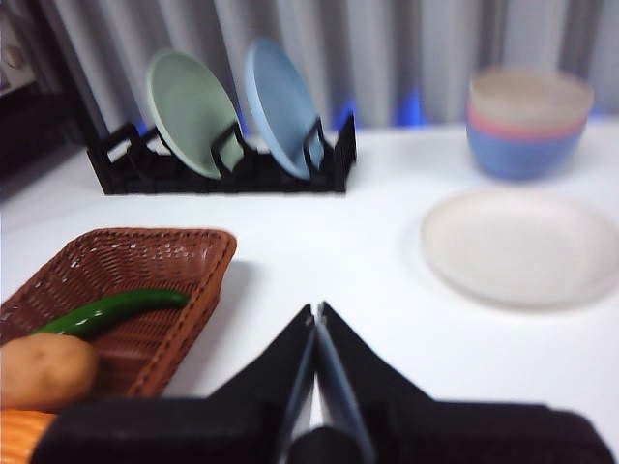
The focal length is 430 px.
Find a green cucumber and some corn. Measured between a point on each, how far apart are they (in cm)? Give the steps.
Green cucumber: pixel (108, 310), depth: about 41.7 cm
Corn: pixel (21, 434), depth: about 28.9 cm
Offset in the image plane: about 6.0 cm
Depth offset = 41.7 - 28.9 = 12.8 cm
Distance = sqrt(offset in the image plane^2 + depth offset^2) = sqrt(6.0^2 + 12.8^2) = 14.1 cm
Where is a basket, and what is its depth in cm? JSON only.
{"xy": [183, 254], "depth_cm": 47.8}
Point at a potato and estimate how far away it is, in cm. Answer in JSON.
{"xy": [44, 369], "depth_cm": 32.7}
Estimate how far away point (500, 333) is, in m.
0.396
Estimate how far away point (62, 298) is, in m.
0.448
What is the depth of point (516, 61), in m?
0.713
